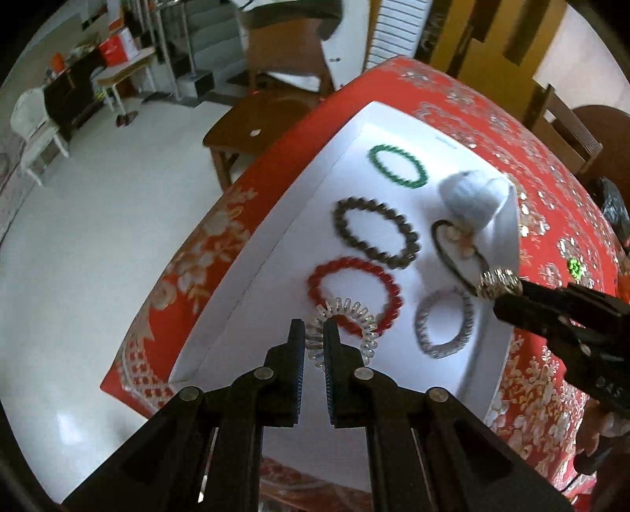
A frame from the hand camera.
Input: Given the white tray located at <244, 292> and the rhinestone brooch located at <498, 281>, return the one closer to the camera.
Output: The rhinestone brooch
Input: What depth does the camera see the white pouch located at <473, 195> at?
Output: About 19.3 cm
Input: How far is the spot at pixel <469, 373> from where the picture was taken?
Output: About 16.1 cm
Input: depth of the spot at pixel <147, 289>
Output: About 88.2 cm
Input: If you measured from the camera, would the spot at pixel <334, 81> or the spot at pixel <151, 304> be closer?
Output: The spot at pixel <151, 304>
Input: In this picture, how far from the camera is the spot at pixel <312, 77>?
Output: About 77.7 cm
Input: Distance of the spot at pixel <301, 428> from the lens?
Output: About 14.0 cm
Input: Please report the distance between the lens and the spot at pixel <309, 189>.
Output: About 20.0 cm
